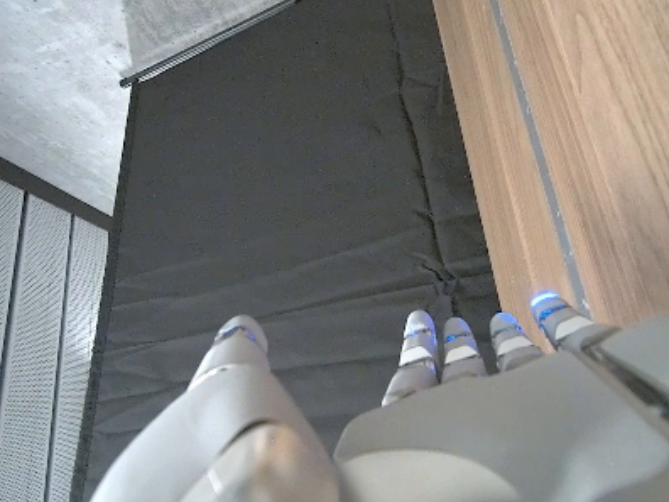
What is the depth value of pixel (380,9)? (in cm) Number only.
88.9
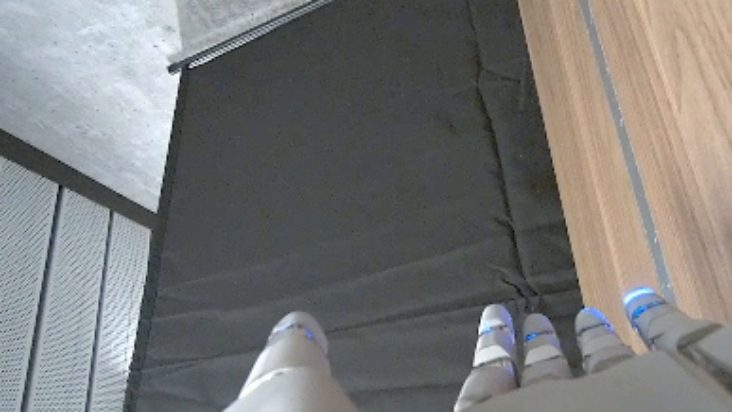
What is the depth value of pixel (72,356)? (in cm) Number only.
149.3
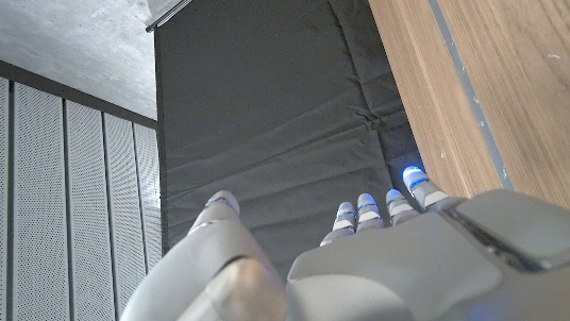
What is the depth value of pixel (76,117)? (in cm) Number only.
139.1
